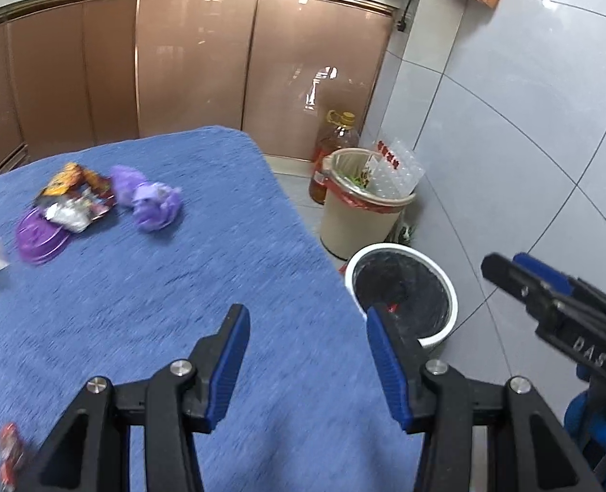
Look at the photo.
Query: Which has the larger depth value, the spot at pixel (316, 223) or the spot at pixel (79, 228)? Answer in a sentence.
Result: Between the spot at pixel (316, 223) and the spot at pixel (79, 228), the greater distance from the camera belongs to the spot at pixel (316, 223).
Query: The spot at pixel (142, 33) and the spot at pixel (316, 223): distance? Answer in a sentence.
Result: distance from the spot at pixel (142, 33) to the spot at pixel (316, 223) is roughly 38.2 inches
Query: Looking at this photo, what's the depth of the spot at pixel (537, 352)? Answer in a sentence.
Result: The spot at pixel (537, 352) has a depth from the camera of 13.9 inches.
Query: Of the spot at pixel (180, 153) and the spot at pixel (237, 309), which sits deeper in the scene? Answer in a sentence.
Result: Out of the spot at pixel (180, 153) and the spot at pixel (237, 309), the one further from the camera is the spot at pixel (180, 153).
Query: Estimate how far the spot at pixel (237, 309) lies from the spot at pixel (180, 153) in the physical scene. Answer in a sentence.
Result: A string stretched from the spot at pixel (180, 153) to the spot at pixel (237, 309) would measure 13.7 inches.
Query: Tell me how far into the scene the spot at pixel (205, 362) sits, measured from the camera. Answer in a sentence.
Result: Seen from the camera, the spot at pixel (205, 362) lies at a depth of 3.2 inches.
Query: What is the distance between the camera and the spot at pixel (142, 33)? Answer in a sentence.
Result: The photo places the spot at pixel (142, 33) at a depth of 29.2 inches.
